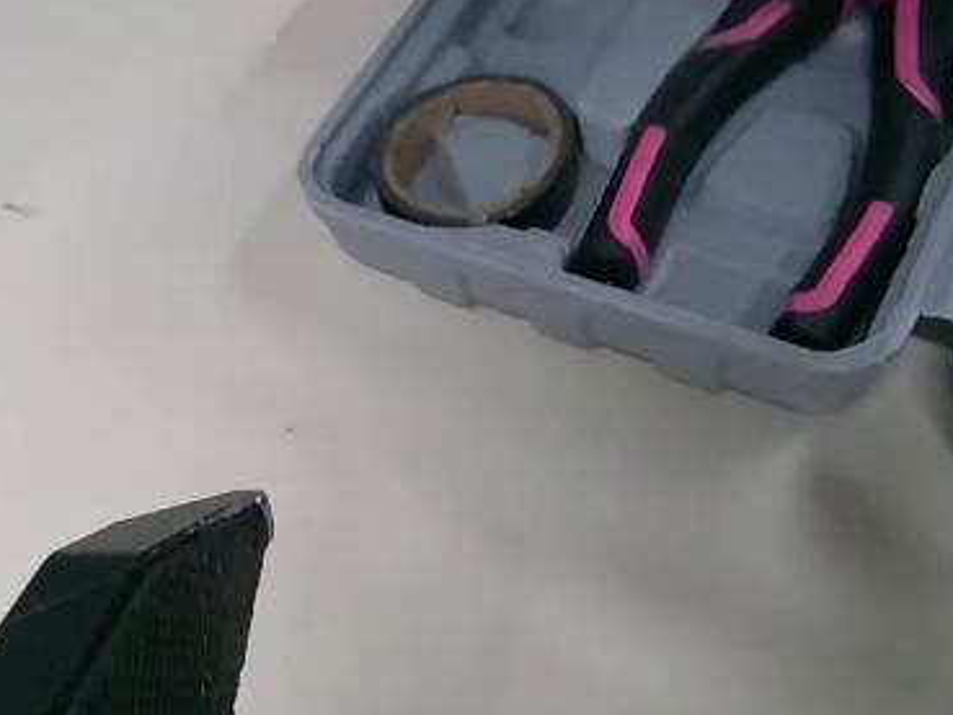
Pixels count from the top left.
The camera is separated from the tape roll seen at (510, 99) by 21.8cm.
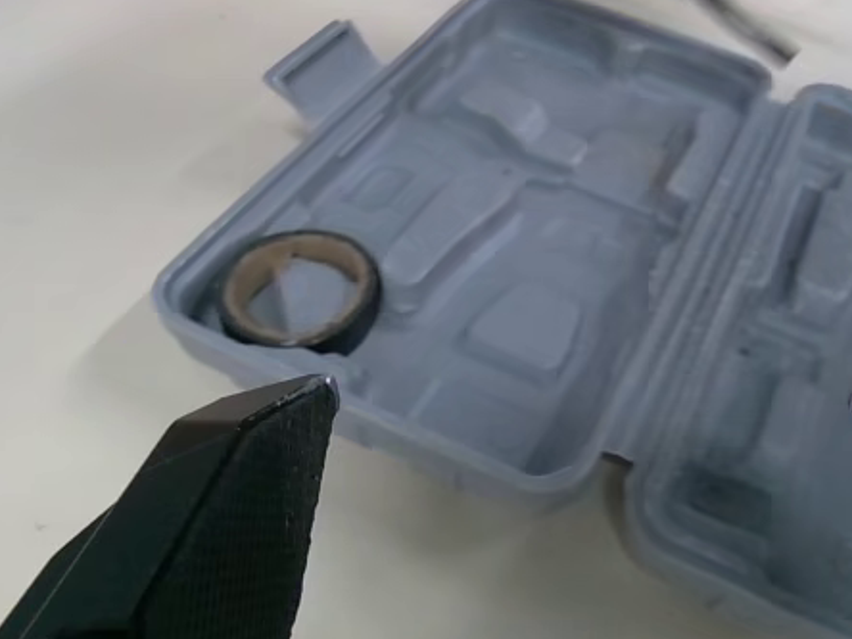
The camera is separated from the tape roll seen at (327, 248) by 21.5cm.
